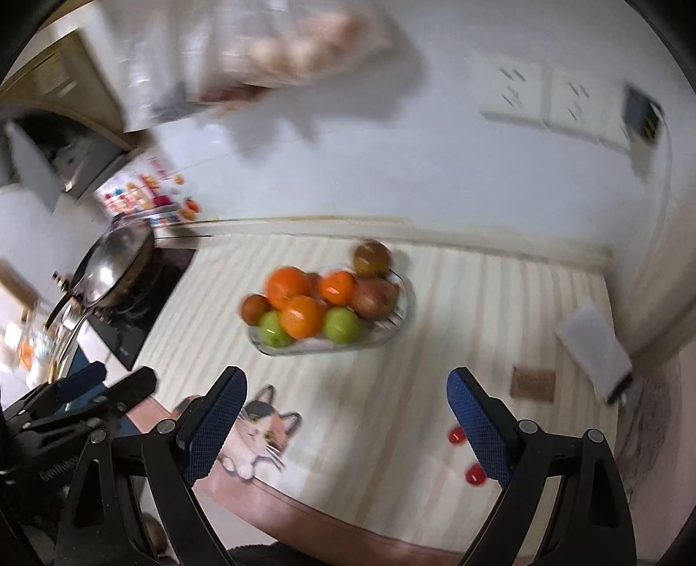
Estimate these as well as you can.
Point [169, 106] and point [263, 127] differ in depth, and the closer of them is point [169, 106].
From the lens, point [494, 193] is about 361 mm away.
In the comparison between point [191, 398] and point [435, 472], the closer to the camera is point [435, 472].
